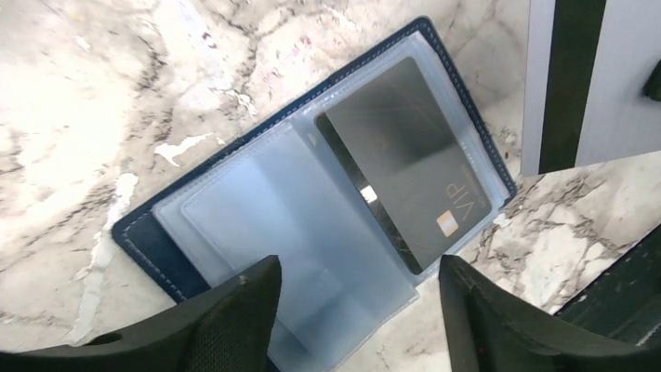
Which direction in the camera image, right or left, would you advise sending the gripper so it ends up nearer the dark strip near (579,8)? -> Right
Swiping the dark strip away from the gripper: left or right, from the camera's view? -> Right
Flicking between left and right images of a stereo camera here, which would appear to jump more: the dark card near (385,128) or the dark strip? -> The dark strip
